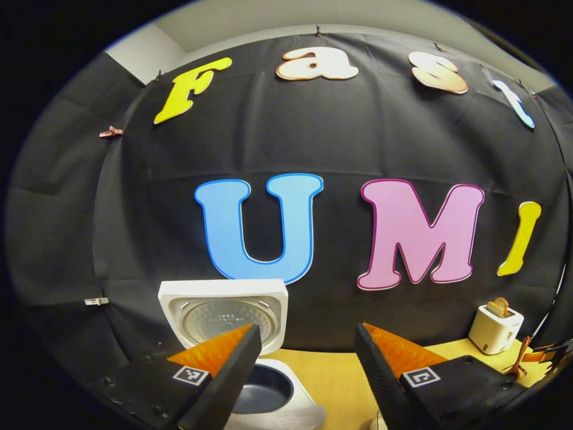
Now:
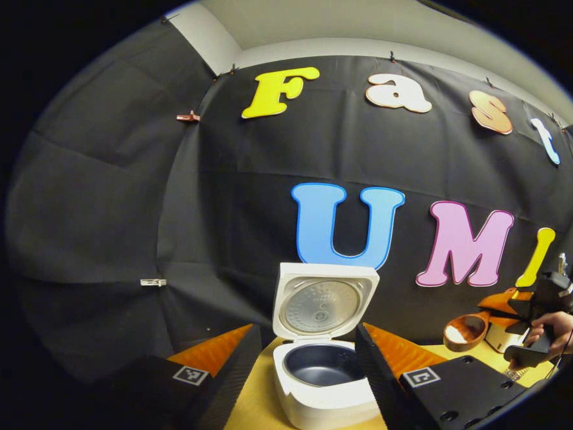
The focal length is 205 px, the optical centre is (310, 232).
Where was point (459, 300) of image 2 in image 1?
[423, 303]
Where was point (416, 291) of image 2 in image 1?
[362, 296]
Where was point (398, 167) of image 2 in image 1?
[312, 145]
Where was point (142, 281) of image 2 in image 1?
[86, 301]
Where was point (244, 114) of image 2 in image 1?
[155, 119]
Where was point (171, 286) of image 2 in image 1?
[113, 303]
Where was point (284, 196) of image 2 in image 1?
[189, 200]
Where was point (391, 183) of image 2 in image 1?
[306, 166]
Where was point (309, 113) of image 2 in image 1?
[214, 104]
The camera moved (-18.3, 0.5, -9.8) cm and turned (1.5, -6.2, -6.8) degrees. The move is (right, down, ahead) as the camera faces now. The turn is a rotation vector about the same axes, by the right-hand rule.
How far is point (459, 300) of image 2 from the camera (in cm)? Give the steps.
In image 1: (423, 303)
Lens distortion: too large to triangulate
Depth by eye ~ 55.2 cm
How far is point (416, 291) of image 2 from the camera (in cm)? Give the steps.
In image 1: (362, 296)
Lens distortion: too large to triangulate
Depth by eye ~ 58.3 cm
